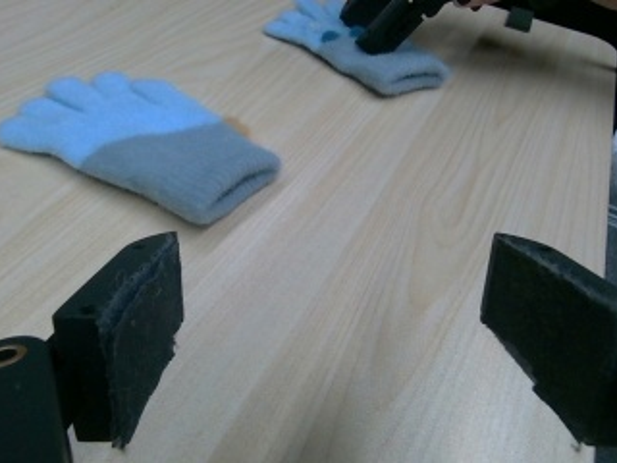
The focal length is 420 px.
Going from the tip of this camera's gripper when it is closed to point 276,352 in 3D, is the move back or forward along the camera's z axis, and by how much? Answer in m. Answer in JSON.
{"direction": "forward", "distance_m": 0.034}

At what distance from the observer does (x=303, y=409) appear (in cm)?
13.7

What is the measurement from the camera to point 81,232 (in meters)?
0.170

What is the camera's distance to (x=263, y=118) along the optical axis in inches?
9.25

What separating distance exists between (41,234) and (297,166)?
0.118 metres

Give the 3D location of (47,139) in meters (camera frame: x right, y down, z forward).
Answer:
(-0.123, -0.043, 0.193)

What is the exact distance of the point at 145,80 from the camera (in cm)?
23.3

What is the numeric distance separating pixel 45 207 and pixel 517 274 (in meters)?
0.181

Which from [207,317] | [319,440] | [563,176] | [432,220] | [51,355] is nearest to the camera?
[51,355]

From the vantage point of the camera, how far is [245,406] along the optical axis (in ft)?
0.442

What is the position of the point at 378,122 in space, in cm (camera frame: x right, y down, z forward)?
(4.1, -6.3, 24.5)

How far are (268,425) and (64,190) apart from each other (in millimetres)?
135

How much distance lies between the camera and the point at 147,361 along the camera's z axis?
77 mm

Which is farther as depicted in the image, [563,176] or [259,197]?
[563,176]

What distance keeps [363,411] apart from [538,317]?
2.99 inches

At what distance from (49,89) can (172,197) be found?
0.115 meters

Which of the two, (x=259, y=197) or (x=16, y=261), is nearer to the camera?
(x=16, y=261)

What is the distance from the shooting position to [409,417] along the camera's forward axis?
139 mm

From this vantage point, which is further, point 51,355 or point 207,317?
point 207,317

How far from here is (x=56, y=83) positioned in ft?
0.722

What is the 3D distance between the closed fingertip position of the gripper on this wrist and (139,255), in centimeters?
5.1

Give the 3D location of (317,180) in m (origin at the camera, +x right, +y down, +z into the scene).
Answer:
(0.004, -0.025, 0.207)

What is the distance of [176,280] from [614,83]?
35.7 cm

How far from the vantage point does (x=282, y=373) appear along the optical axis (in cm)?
14.3

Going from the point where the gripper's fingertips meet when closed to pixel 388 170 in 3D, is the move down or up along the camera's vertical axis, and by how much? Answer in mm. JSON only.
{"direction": "up", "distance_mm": 39}

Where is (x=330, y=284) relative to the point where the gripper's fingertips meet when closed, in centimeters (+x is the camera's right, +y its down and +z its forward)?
(0.2, 1.4, 5.5)

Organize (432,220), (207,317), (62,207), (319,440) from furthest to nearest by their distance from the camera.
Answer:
(432,220), (62,207), (207,317), (319,440)
